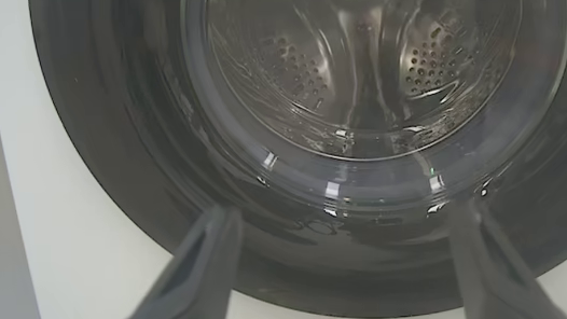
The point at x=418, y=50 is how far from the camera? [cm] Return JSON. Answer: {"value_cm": 41}
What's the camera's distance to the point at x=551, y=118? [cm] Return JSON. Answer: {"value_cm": 38}
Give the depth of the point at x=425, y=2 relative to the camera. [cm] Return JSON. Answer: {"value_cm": 39}
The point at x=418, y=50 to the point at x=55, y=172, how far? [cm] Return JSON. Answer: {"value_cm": 30}
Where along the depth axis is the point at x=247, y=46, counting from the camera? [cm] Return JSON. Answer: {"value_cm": 42}
